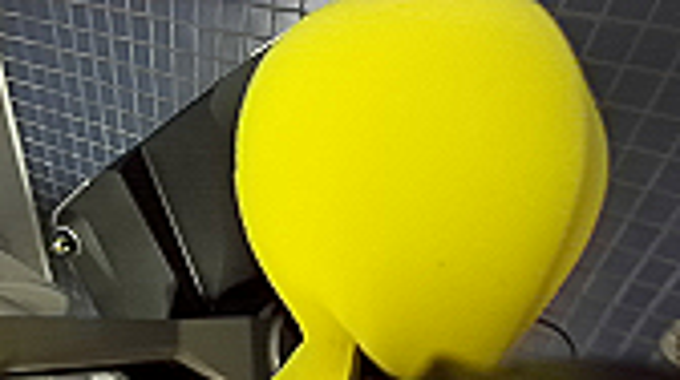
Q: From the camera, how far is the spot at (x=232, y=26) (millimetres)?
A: About 638 millimetres
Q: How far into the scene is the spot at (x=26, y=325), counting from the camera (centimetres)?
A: About 22.9 centimetres
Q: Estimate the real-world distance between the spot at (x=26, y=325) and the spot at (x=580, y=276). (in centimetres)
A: About 74.9 centimetres
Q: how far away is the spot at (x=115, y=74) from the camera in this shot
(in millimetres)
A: About 761 millimetres
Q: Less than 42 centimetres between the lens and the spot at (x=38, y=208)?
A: No
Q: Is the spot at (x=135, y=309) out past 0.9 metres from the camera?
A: No
